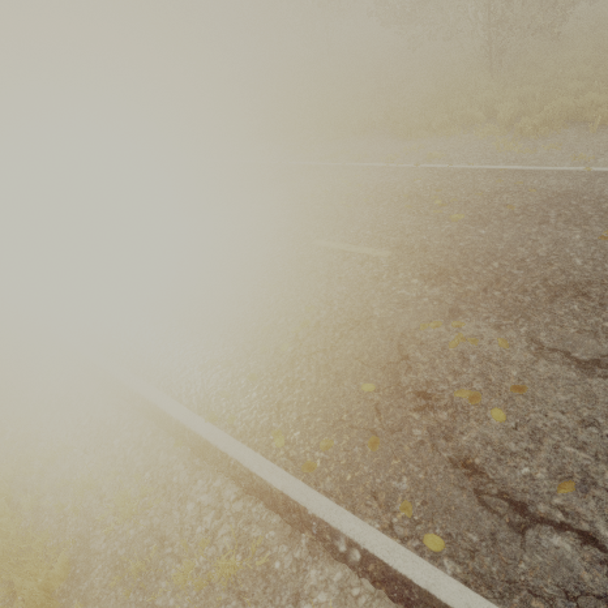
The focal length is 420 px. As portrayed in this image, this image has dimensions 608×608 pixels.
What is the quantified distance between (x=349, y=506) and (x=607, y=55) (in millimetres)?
14448

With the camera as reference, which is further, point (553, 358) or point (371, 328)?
point (371, 328)

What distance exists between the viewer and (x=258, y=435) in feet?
14.7

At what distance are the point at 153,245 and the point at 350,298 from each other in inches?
201

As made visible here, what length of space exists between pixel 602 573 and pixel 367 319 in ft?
10.5

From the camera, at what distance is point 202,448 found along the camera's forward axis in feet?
15.1

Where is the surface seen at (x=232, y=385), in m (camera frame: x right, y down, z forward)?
(-0.87, 0.99, 5.13)

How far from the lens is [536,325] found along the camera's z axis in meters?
4.62

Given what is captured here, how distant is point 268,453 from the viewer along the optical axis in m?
4.29

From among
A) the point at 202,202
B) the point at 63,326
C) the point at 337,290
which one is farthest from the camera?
the point at 202,202

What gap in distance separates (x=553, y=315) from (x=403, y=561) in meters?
3.07

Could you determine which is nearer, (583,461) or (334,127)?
(583,461)

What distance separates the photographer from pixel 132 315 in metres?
6.97

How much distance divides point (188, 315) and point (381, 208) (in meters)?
3.99

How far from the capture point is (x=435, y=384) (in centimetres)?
437

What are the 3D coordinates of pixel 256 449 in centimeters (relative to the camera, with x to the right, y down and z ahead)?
(-49, 149, 436)

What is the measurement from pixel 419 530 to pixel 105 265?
25.8 feet

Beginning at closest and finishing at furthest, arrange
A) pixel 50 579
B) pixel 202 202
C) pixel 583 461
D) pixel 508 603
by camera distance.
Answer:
pixel 508 603 → pixel 583 461 → pixel 50 579 → pixel 202 202

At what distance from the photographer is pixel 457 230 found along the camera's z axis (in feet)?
21.4

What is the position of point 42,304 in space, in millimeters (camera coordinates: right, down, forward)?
(-5168, 1, 8181)

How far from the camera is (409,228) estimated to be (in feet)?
22.6

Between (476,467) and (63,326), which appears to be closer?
(476,467)
